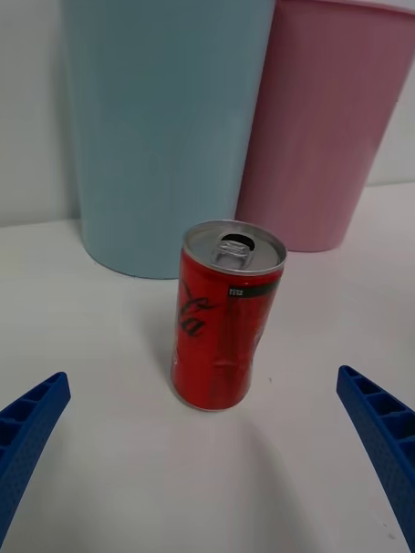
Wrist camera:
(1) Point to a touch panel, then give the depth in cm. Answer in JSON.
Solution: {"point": null, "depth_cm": null}
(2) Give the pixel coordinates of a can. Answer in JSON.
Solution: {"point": [224, 314]}
